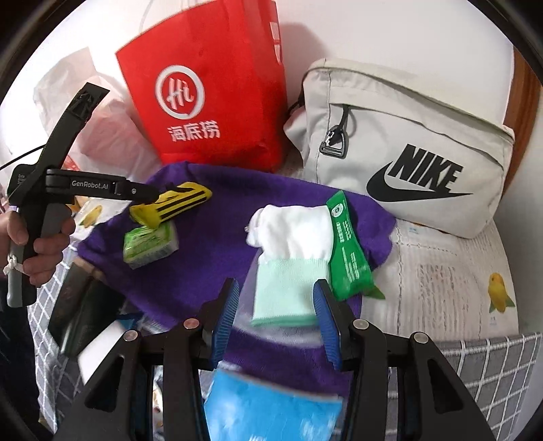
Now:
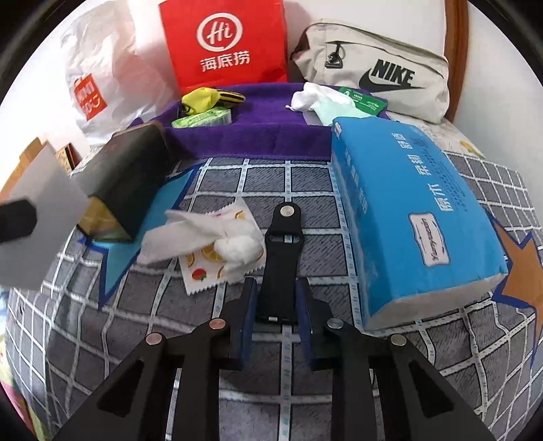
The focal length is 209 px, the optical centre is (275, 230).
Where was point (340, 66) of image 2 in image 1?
[342, 154]
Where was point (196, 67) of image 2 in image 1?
[165, 135]
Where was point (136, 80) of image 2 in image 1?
[107, 151]
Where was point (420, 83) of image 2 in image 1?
[467, 186]
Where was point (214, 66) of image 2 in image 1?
[183, 137]
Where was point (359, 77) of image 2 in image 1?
[369, 176]
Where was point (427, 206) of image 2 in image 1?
out of view
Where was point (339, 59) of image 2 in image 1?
[344, 138]
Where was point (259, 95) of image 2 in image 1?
[232, 185]
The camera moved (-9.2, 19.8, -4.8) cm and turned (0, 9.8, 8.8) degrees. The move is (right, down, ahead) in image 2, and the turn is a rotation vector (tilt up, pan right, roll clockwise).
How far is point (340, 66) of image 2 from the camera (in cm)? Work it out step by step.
Match in image 1: (342, 154)
Lens distortion: too large to triangulate
Depth ≈ 27.3 cm
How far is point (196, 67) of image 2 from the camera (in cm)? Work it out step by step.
Match in image 1: (165, 135)
Lens distortion: too large to triangulate
Depth ≈ 29.5 cm
